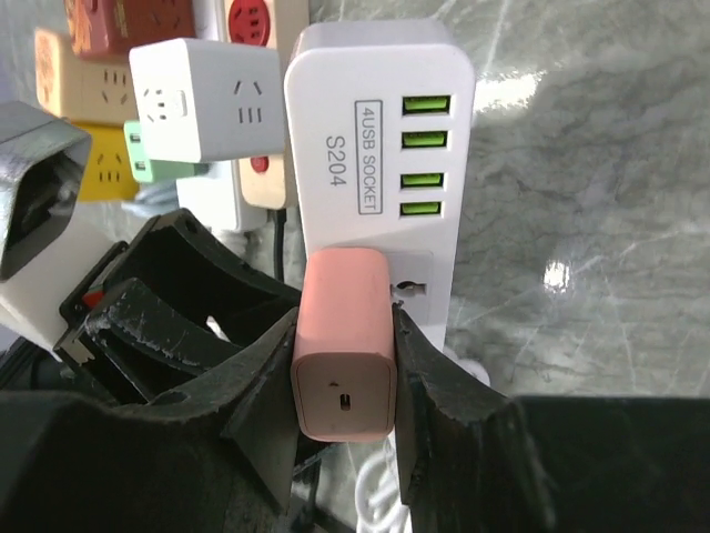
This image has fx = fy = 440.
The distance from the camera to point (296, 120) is 4.6 inches.
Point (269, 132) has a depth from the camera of 9.9 inches.
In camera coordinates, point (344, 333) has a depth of 4.5 inches.
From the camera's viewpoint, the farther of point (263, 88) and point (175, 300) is point (263, 88).
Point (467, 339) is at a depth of 10.2 inches.
